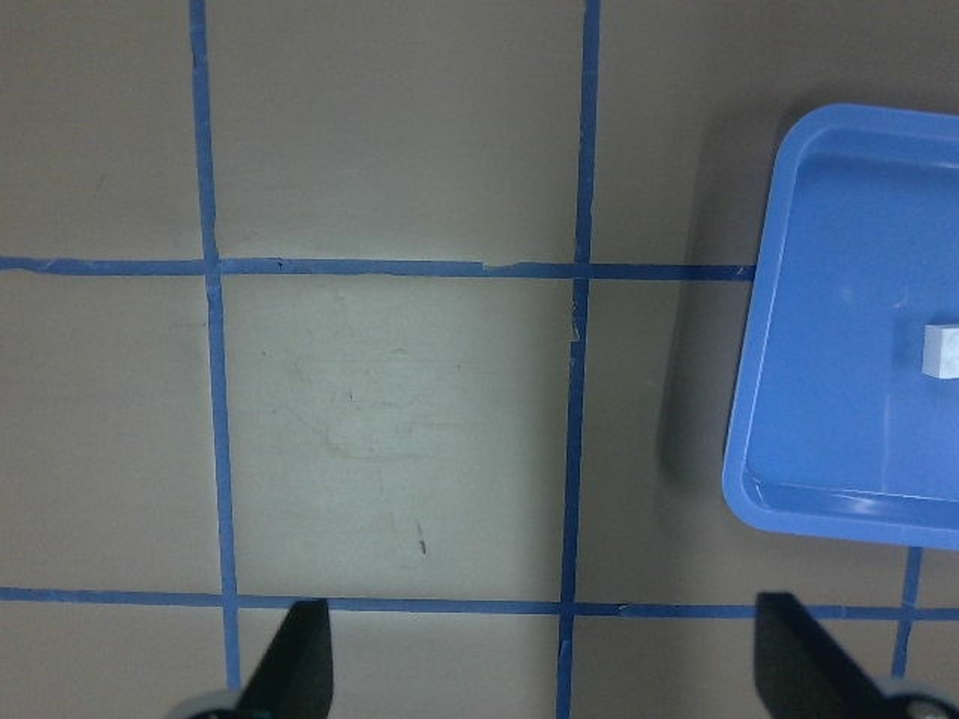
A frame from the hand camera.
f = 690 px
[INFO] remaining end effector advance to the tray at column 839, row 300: 29.9cm.
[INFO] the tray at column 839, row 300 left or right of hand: Right.
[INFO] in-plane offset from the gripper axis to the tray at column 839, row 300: 21.5cm right, 6.4cm up.
